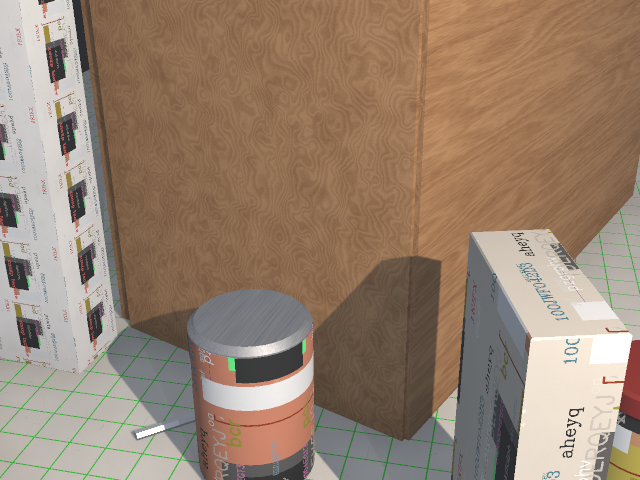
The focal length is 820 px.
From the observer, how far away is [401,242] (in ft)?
1.599

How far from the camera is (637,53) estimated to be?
2.612 feet

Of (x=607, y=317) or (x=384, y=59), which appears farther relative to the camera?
(x=384, y=59)

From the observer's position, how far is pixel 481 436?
0.400 m

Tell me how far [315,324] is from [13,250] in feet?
0.742

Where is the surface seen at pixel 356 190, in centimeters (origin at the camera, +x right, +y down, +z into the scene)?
(2.2, -3.0, 49.3)

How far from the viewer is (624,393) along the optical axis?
439mm

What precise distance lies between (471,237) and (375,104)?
105 millimetres

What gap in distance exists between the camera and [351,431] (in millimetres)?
557

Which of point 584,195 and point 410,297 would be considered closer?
point 410,297

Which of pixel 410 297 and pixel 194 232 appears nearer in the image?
pixel 410 297

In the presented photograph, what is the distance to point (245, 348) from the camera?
1.482 ft

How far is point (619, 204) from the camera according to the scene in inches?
34.91

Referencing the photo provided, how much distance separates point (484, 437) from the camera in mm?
394

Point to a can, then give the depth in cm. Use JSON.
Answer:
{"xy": [253, 386], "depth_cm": 45.9}

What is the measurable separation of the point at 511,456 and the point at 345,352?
209 mm

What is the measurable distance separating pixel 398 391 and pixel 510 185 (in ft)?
0.568

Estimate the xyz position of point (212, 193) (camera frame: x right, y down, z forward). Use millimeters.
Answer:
(-74, -32, 566)
